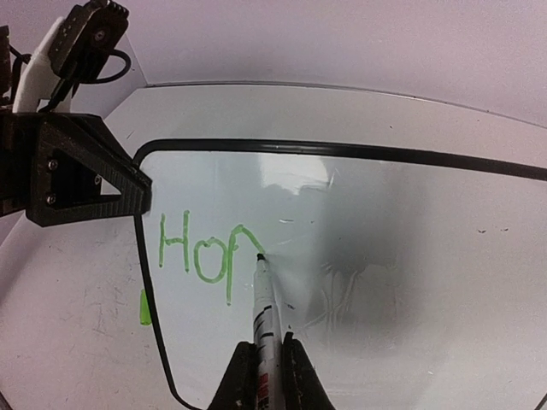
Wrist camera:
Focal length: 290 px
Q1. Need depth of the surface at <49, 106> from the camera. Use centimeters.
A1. About 14.6 cm.

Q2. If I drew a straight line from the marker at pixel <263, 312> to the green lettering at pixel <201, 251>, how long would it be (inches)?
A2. About 2.1 in.

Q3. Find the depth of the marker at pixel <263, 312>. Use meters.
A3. About 0.107 m.

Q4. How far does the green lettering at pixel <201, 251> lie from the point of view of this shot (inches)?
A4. About 5.8 in.

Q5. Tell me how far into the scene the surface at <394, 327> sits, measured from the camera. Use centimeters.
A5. About 13.7 cm.

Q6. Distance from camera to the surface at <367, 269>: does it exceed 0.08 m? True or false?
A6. True.

